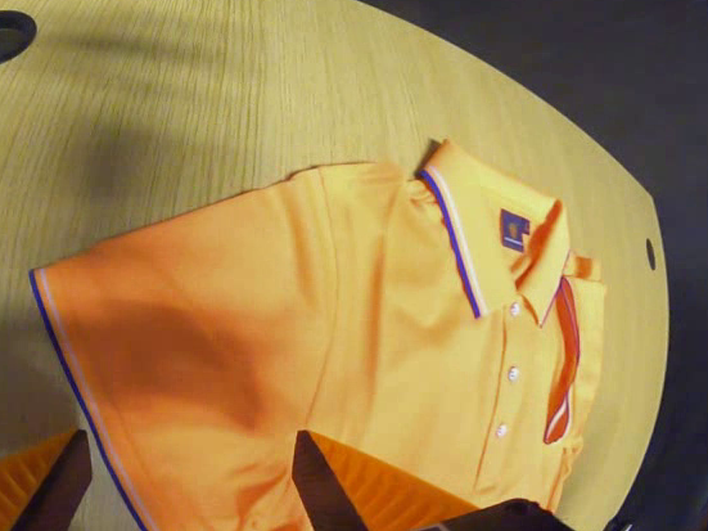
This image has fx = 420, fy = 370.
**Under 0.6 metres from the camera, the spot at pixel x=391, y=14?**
Yes

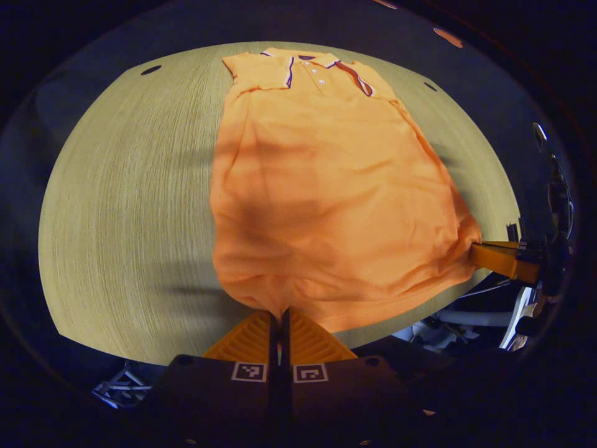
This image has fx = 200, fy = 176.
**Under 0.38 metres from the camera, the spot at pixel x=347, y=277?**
Yes

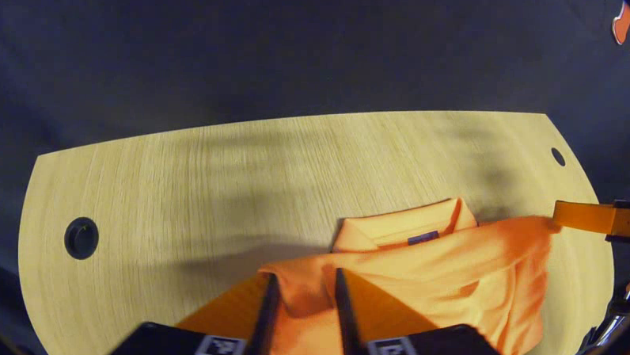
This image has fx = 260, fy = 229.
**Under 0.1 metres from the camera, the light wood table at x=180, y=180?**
No

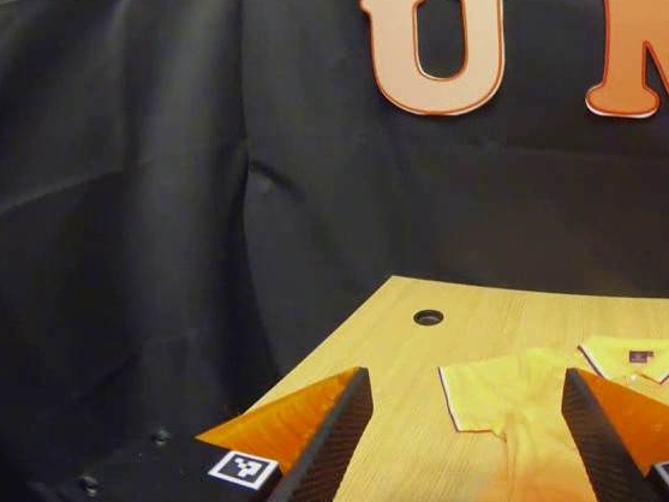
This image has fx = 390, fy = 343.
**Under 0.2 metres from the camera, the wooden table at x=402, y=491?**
No

